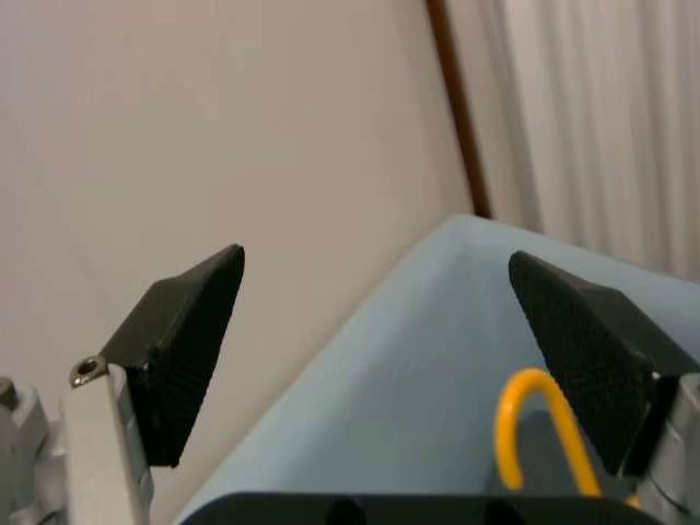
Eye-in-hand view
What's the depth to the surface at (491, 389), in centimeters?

76.1

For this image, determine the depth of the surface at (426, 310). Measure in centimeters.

66.6

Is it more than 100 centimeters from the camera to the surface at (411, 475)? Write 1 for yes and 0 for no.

0

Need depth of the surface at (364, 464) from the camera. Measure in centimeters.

55.8

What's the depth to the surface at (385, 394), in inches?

23.3

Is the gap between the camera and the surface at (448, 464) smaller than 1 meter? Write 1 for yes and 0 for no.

1

